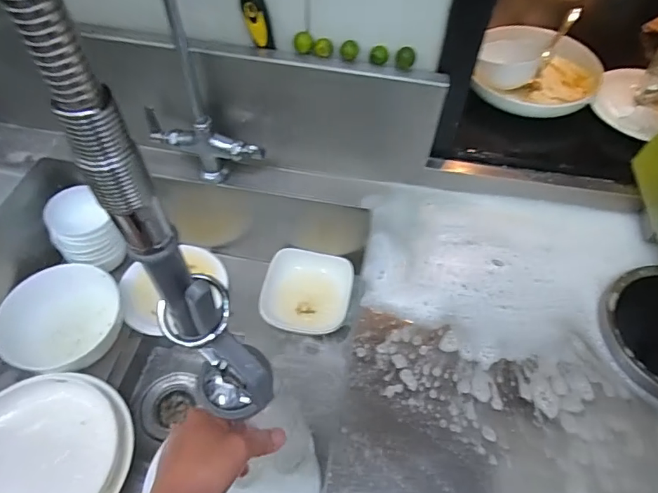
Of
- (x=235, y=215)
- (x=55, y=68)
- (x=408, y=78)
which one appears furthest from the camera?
(x=235, y=215)

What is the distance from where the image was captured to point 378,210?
74.3 cm

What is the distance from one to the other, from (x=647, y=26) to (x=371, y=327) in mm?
852

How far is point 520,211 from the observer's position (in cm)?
73.7

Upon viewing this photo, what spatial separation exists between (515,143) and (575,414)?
0.417 m

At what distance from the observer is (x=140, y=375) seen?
834mm

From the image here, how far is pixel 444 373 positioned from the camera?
1.968 ft

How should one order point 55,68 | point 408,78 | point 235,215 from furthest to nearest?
point 235,215
point 408,78
point 55,68

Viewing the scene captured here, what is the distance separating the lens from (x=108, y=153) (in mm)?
202

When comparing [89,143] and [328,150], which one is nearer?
[89,143]

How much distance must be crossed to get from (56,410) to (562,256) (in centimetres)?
77.9

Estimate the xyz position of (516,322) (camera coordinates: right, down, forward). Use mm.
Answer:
(253, 103, 648)

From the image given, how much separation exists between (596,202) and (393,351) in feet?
1.326

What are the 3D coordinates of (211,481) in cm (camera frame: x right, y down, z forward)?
(-10.6, 21.2, 43.2)

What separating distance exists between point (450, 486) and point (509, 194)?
1.440 ft

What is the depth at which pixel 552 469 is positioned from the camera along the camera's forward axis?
21.08 inches

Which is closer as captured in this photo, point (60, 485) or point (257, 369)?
point (257, 369)

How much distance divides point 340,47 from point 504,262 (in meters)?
0.380

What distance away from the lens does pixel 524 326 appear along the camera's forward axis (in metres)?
0.644

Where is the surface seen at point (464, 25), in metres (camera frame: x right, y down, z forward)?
(0.169, -0.276, 0.597)

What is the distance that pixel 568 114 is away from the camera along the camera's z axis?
2.520 ft

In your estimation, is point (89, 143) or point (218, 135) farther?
point (218, 135)

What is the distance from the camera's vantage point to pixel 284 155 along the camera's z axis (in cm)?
79.1
